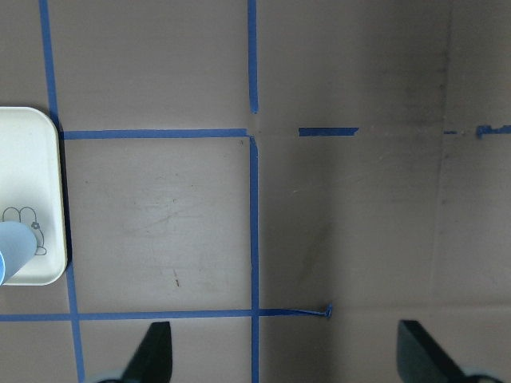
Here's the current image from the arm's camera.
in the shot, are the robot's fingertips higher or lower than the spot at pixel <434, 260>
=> lower
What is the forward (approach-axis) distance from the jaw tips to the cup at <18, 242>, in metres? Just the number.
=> 0.268
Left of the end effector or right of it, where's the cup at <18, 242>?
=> left
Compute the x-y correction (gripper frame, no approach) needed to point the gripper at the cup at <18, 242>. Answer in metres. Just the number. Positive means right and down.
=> -0.291, 0.029
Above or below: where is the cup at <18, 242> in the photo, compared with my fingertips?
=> above
